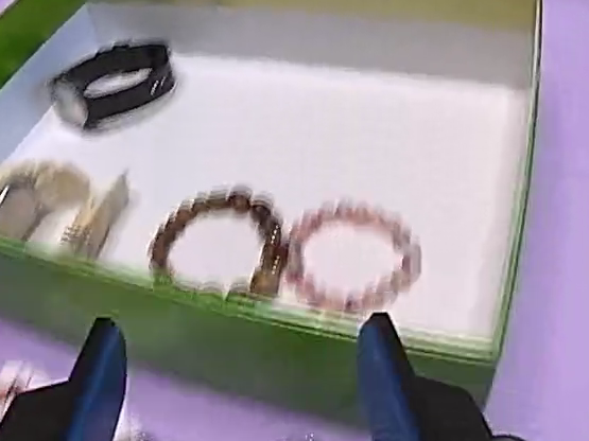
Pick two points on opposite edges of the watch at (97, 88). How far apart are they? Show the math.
True span ≈ 7.5 cm
Edges: (55, 108), (169, 56)
Apparent span = sqrt((169 - 55)^2 + (108 - 56)^2) = 125 px
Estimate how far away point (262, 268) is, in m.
0.273
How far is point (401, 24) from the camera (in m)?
0.329
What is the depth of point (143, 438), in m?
0.230
